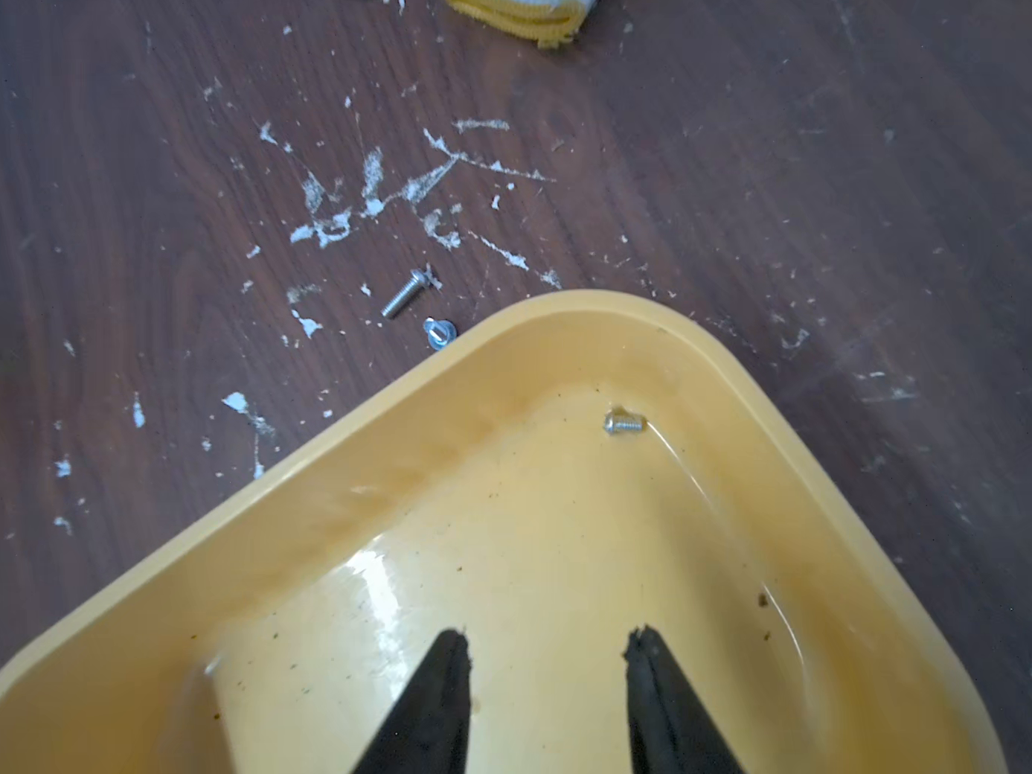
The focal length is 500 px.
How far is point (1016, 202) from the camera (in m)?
0.181
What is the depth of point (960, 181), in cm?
18.5
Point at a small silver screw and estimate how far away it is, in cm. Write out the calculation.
Position in the image: (422, 280)
Edge pixels: (382, 313), (429, 269)
Span in the image = √((429 - 382)² + (313 - 269)²) = 64 px
Physical span ≈ 2.6 cm
Depth = focal length × physical span / span in the image = 500 × 2.6 / 64 = 20.3 cm
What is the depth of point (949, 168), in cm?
18.7
